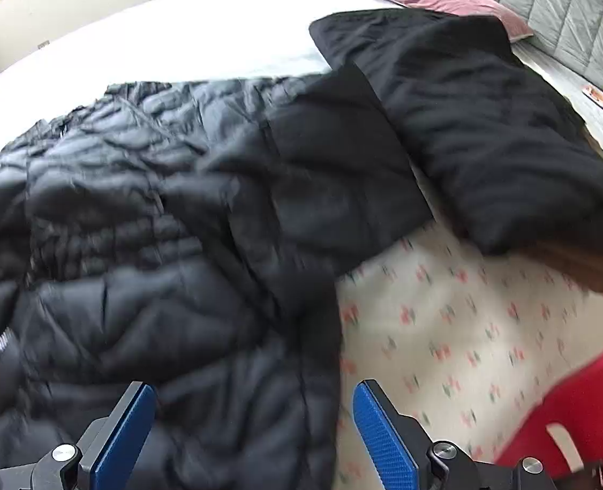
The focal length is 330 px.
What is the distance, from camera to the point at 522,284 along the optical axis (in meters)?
0.27

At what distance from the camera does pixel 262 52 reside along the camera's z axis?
528 millimetres

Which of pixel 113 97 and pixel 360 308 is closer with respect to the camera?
pixel 360 308

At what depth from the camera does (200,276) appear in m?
0.22

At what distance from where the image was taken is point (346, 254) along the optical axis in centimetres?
23.1

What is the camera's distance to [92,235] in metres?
0.24

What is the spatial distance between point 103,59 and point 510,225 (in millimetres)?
812

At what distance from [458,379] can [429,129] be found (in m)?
0.23

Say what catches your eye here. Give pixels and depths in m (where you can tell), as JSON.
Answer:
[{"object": "jacket", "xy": [104, 298], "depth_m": 0.208}, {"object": "red chair", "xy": [592, 447]}, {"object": "bed", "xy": [468, 330], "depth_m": 0.239}]

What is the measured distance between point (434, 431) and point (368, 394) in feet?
0.45

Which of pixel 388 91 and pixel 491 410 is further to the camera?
pixel 388 91

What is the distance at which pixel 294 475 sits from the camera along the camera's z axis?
0.16 meters

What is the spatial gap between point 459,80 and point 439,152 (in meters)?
0.14

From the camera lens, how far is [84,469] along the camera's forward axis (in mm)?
53

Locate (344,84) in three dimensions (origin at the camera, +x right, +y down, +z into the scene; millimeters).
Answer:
(45, -153, 287)

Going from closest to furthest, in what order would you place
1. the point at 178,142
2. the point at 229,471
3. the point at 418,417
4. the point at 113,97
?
the point at 229,471 < the point at 418,417 < the point at 178,142 < the point at 113,97

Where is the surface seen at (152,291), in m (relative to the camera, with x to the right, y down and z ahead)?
(-0.103, 0.030, 0.212)

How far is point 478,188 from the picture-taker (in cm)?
25.8
